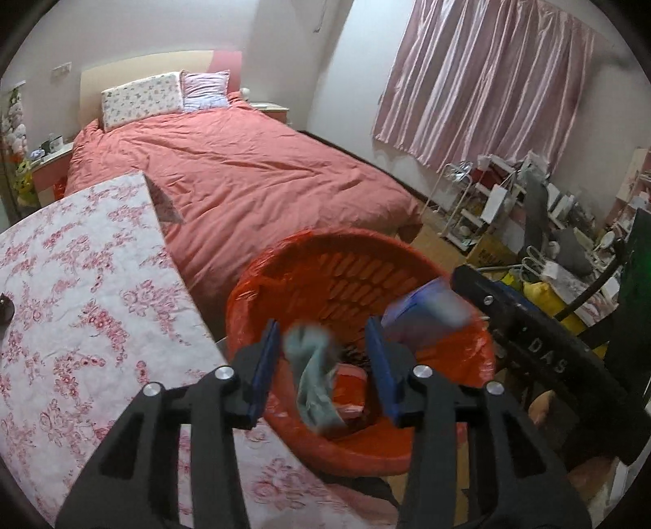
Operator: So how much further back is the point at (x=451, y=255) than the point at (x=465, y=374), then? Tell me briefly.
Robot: 150.7 cm more distance.
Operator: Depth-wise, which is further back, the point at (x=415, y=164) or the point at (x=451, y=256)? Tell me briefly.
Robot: The point at (x=415, y=164) is the farther one.
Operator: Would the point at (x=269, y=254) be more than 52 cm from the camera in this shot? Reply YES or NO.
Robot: NO
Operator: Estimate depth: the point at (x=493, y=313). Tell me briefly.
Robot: Somewhere near 10.5 cm.
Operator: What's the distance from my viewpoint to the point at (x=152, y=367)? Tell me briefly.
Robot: Looks like 13.5 cm.
